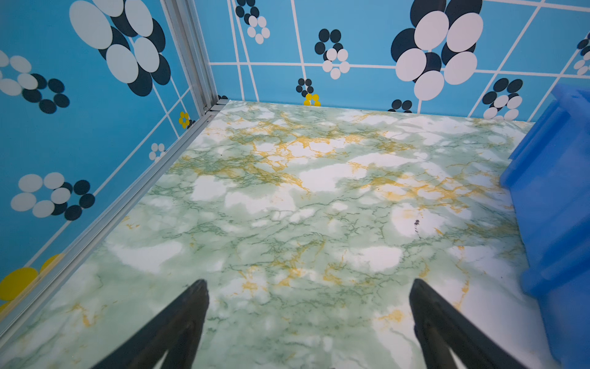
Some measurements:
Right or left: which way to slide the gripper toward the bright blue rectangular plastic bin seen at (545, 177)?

right

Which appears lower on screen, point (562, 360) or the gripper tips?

point (562, 360)

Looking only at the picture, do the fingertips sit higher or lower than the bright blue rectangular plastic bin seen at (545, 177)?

lower

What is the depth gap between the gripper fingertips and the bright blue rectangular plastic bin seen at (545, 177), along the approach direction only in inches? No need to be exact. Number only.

5

